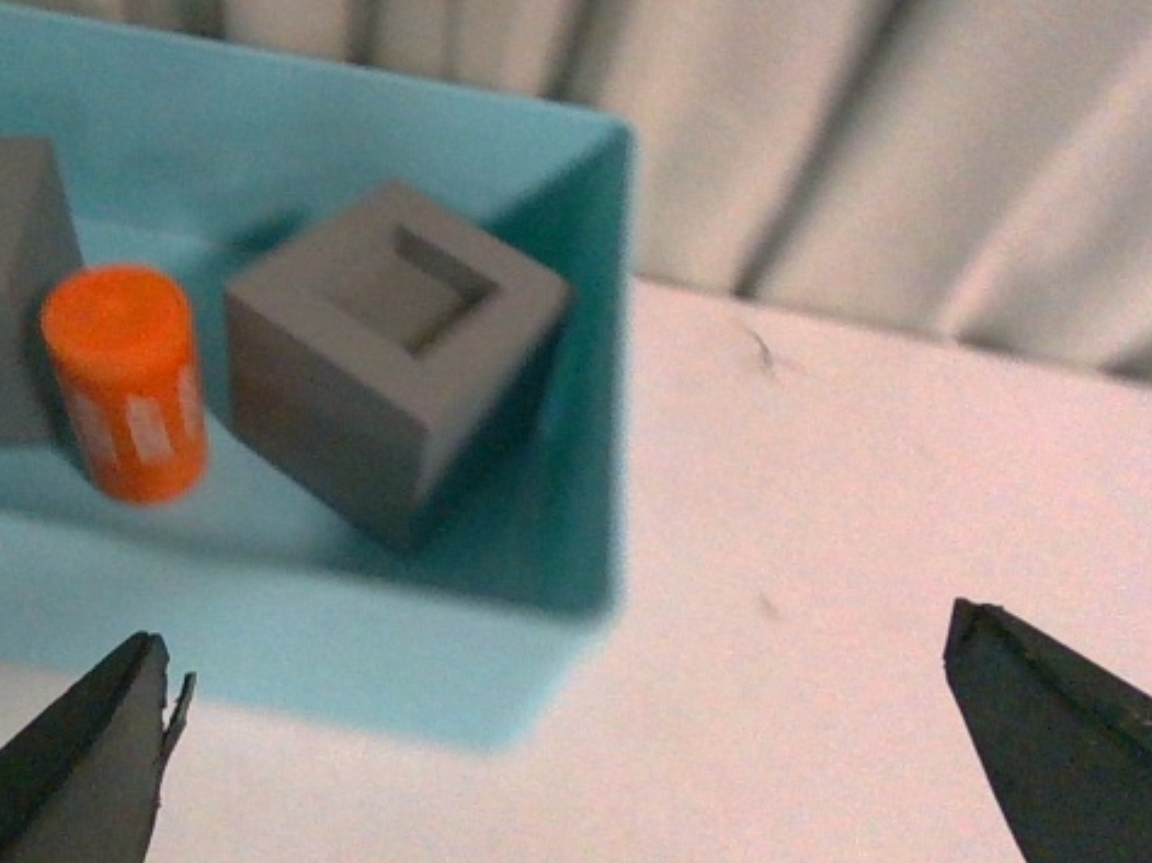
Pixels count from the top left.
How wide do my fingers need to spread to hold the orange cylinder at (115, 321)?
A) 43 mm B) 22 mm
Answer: A
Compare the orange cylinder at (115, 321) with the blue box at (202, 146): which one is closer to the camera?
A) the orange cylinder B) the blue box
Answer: A
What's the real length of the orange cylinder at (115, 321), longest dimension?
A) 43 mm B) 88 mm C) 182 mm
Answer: B
